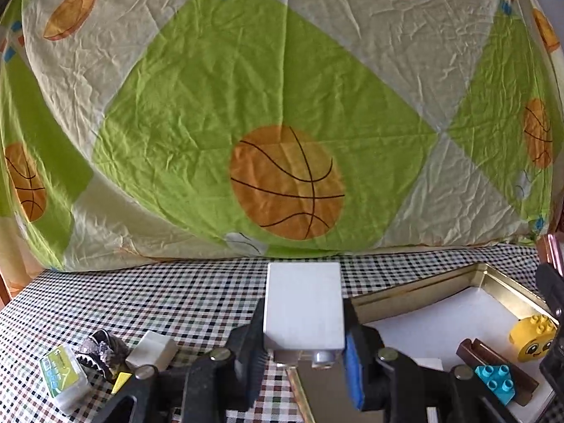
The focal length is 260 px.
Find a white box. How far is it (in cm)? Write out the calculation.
Position in the image: (303, 304)
Endpoints: (264, 314), (343, 314)
Size in pixels = 343 - 264 = 79 px
True size ≈ 3.1 cm
Depth = focal length * true size / size in pixels = 260 * 3.1 / 79 = 10.2 cm
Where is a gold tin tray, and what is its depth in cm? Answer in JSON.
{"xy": [504, 279], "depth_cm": 25.8}
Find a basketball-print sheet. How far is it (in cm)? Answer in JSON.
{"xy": [287, 123], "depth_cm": 30.4}
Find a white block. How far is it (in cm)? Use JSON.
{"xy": [152, 349], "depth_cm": 20.4}
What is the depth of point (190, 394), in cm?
5.5
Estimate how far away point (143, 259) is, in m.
0.382
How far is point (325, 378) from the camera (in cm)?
20.2
